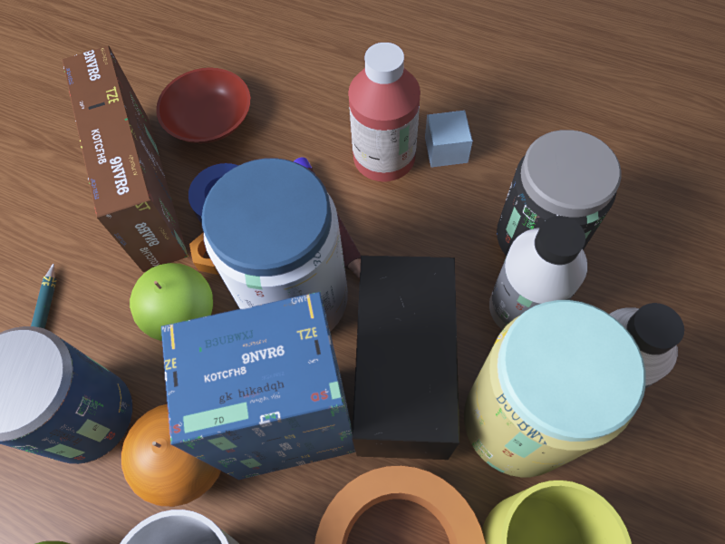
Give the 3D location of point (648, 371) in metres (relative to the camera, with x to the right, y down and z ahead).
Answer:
(0.184, 0.064, 0.386)

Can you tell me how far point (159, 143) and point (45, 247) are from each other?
143 millimetres

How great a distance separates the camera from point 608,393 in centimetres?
31.9

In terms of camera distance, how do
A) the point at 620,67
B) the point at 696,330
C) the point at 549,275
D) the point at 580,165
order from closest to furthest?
the point at 549,275, the point at 580,165, the point at 696,330, the point at 620,67

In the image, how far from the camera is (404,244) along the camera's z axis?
532mm

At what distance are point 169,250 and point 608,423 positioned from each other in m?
0.369

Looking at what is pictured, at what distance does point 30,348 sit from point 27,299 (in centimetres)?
15.9

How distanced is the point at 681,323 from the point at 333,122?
36.3cm

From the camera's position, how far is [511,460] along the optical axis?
0.396m

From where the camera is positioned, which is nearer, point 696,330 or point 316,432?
point 316,432

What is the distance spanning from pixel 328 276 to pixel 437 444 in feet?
0.437

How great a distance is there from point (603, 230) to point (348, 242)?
226 mm

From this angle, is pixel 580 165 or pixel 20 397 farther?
pixel 580 165

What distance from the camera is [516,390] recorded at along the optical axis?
32.2 centimetres

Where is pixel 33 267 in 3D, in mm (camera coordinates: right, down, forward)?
(-293, -4, 535)

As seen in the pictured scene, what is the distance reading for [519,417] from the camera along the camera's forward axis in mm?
332

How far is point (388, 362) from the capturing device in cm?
40.7

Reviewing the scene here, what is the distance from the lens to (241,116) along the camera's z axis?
1.912 feet

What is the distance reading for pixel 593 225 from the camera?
0.444 metres

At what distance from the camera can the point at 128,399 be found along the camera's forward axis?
0.468 meters

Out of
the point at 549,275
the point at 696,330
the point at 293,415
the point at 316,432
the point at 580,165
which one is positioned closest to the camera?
the point at 293,415

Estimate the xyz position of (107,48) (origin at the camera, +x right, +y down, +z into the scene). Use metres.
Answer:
(-0.219, -0.191, 0.514)
